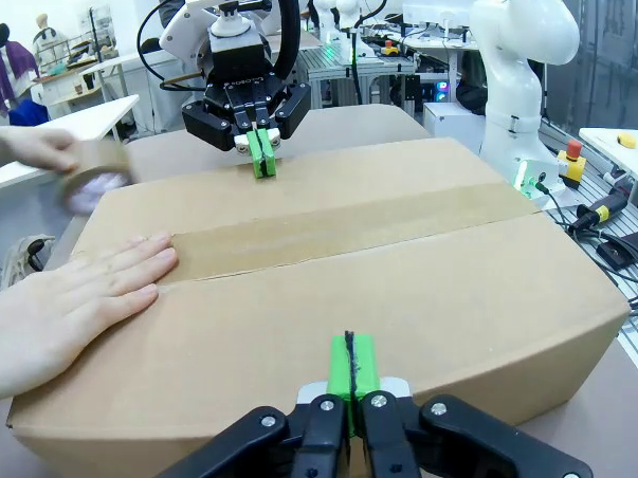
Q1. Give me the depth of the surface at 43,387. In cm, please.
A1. 14.8cm

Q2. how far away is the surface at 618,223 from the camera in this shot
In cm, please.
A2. 62.6cm

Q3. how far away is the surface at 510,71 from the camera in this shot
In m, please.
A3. 0.591m

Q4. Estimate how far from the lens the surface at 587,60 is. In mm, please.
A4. 2485mm

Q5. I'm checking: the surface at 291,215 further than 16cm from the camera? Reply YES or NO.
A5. YES

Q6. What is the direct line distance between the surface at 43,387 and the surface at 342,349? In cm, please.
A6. 15.2cm

